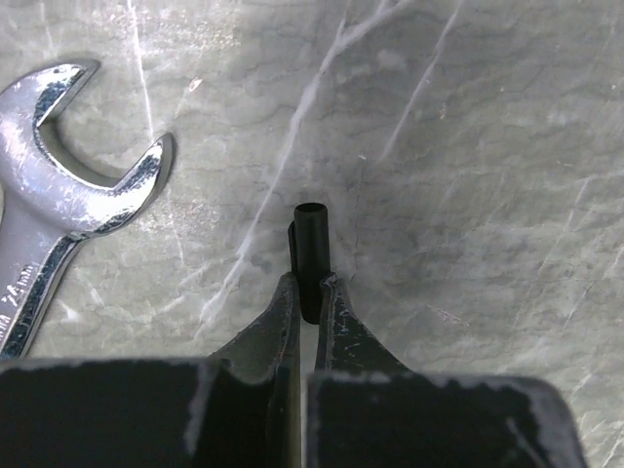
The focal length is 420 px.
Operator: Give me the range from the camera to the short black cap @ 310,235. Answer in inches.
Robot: 5.3 inches
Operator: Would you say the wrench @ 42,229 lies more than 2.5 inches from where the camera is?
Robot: Yes
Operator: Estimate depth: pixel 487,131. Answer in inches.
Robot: 5.3 inches
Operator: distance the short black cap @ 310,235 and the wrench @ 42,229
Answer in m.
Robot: 0.083 metres
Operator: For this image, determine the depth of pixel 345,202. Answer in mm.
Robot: 143 millimetres
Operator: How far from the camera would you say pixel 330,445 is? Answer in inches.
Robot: 1.2 inches
